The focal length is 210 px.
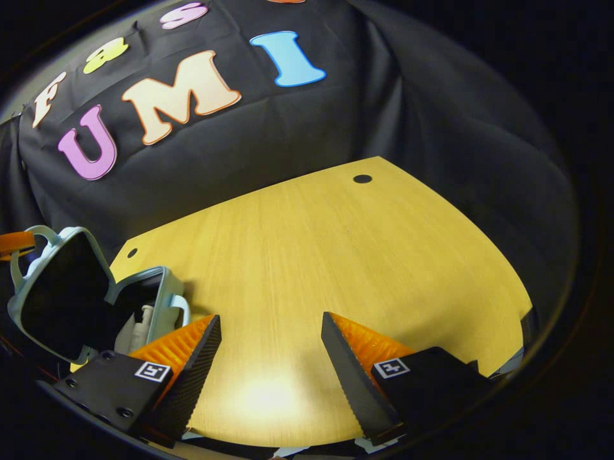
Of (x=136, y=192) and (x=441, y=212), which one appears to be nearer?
(x=441, y=212)

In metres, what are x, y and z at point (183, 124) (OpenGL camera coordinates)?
(-0.374, 0.396, -0.489)

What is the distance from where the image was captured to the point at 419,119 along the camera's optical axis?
24.51 inches

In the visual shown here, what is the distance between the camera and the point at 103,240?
24.47 inches

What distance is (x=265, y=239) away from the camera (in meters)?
0.468

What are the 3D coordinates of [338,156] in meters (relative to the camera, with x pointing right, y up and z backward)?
(0.122, 0.295, -0.689)

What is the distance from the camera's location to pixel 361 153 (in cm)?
70.0

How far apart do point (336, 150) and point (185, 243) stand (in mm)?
614

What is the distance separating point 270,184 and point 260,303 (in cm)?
50.0

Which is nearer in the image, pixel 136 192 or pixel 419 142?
pixel 136 192

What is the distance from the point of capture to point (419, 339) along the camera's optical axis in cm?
21.7

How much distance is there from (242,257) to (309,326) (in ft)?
0.785

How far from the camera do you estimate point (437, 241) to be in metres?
0.342

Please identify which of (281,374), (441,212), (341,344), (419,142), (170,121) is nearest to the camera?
(341,344)

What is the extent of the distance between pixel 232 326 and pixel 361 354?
11.02 inches

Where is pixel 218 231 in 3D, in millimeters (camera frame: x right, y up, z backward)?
(-250, -4, -543)

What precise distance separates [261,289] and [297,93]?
64.0 centimetres

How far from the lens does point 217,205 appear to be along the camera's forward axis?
26.86 inches

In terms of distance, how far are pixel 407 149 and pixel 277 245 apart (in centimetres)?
70.7

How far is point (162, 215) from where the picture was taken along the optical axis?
0.660 metres

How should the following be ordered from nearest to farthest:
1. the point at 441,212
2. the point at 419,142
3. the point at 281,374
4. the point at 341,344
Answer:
the point at 341,344
the point at 281,374
the point at 441,212
the point at 419,142

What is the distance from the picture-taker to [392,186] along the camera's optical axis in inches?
20.39

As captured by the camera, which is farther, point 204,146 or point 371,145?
point 371,145
